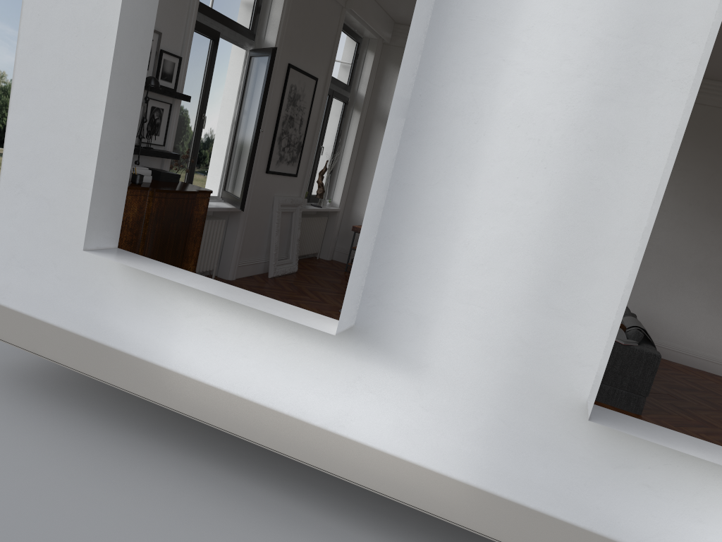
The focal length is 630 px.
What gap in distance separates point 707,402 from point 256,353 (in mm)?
6059

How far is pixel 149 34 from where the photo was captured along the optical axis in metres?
3.67

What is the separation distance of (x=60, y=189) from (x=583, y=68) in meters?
3.21

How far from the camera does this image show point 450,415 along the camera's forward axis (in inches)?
133

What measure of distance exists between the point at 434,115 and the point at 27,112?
2.69 meters

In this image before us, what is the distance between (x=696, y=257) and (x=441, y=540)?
7.02 metres

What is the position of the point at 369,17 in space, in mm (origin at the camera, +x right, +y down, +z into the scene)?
(126, -3831, 8965)

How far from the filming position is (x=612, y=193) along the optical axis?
9.85 ft

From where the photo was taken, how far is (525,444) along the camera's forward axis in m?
3.27

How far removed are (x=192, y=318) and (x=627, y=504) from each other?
263 cm

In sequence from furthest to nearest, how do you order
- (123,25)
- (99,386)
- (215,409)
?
(99,386) → (215,409) → (123,25)

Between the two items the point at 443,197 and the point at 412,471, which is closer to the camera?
the point at 443,197

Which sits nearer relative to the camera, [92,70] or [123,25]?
[123,25]

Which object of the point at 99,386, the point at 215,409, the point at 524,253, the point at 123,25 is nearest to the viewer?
the point at 524,253

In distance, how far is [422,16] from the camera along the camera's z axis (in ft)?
10.0

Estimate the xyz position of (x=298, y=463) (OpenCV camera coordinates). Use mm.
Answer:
(-446, 1277, 4472)

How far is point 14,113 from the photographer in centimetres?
409

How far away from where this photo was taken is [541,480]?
3265mm

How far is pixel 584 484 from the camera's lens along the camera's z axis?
3197 mm

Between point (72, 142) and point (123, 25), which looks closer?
point (123, 25)

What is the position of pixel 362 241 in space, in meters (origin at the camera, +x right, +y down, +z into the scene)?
(0.01, -0.22, 3.19)

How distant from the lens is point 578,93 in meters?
3.00

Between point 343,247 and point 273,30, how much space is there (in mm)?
4422
